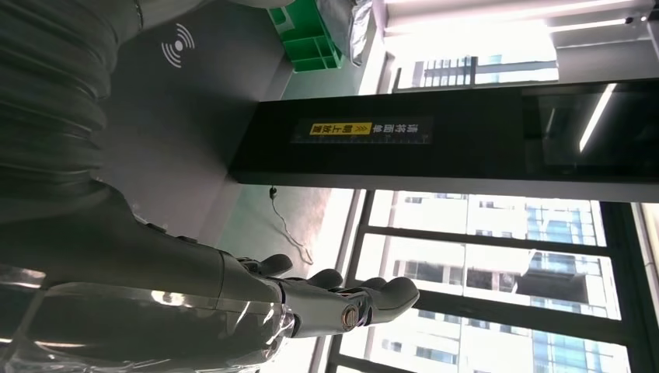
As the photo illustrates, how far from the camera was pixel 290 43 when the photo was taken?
0.651 m

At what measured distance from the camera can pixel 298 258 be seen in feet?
2.581
